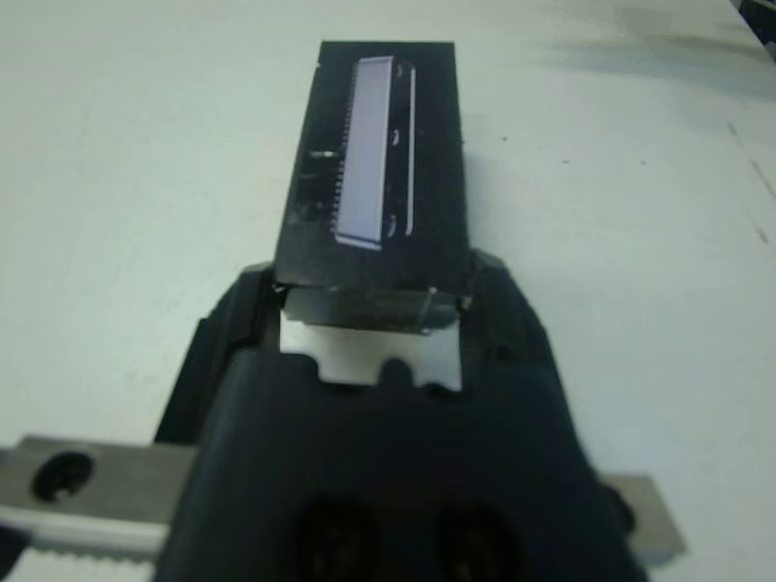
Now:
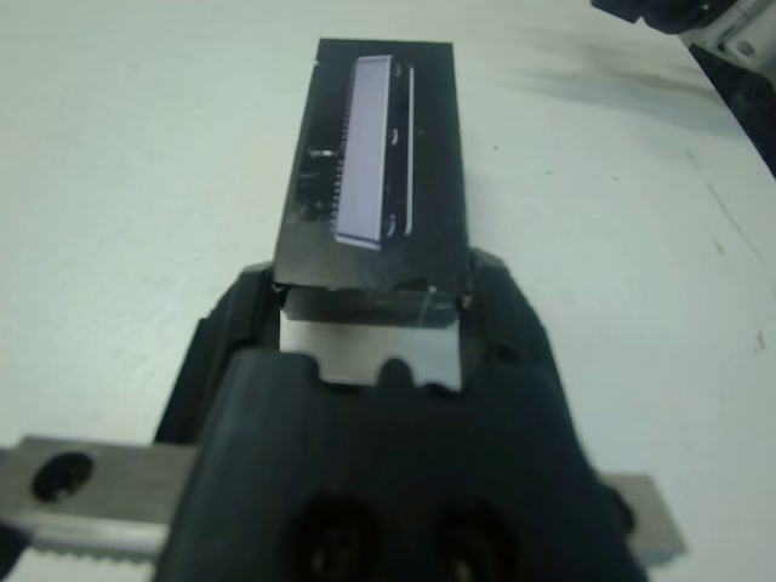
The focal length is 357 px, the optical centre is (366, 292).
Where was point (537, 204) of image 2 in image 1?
[550, 194]
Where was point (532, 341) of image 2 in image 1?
on the gripper
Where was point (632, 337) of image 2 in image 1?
[647, 335]
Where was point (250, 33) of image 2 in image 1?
[265, 43]
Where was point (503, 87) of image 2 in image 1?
[520, 69]
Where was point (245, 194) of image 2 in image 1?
[257, 206]
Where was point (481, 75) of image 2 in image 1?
[496, 58]
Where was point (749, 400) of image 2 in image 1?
out of view
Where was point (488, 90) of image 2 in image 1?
[502, 73]
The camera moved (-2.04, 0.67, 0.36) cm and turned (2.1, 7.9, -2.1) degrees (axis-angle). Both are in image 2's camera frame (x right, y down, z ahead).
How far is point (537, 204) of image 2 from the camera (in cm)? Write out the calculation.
Same point in image 1: (550, 194)
Lens distortion: small
Corrected for the turn = (550, 194) rotated by (-2.1, -7.9, 2.1) degrees = (493, 219)
Disparity in x = 493 - 537 = -44 px
Pixels from centre = 493 - 366 = 127 px
Depth = (focal length * move right - pixels from centre * move ahead) / disparity = (357 * (-2.04) - 127 * 0.36) / (-44) = (-728.28 - 45.72) / (-44) = -774 / (-44) = 17.6 cm
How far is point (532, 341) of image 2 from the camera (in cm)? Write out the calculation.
Same point in image 1: it moves with the camera, so can't triangulate
Estimated depth: about 7.3 cm
